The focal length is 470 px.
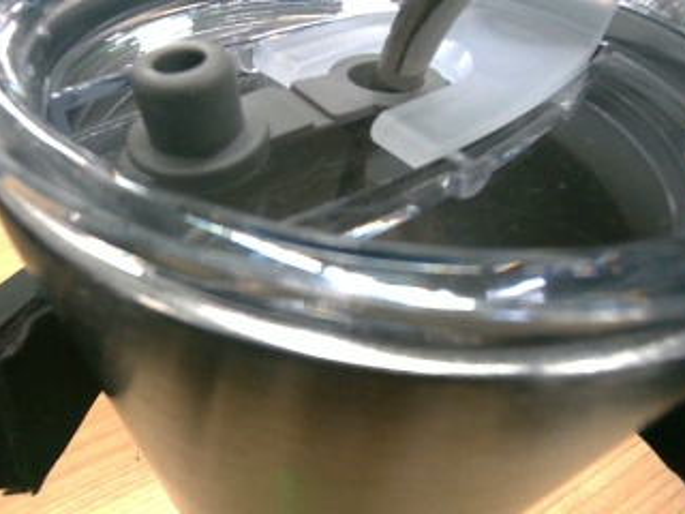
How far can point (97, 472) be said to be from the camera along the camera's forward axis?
0.223m

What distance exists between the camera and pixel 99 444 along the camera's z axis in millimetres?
232

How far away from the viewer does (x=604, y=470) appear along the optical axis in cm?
24.6

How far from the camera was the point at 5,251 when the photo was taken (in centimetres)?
32.0

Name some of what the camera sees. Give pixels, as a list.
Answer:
- lidded steel tumbler [373, 354]

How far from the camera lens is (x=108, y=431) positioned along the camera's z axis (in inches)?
9.34
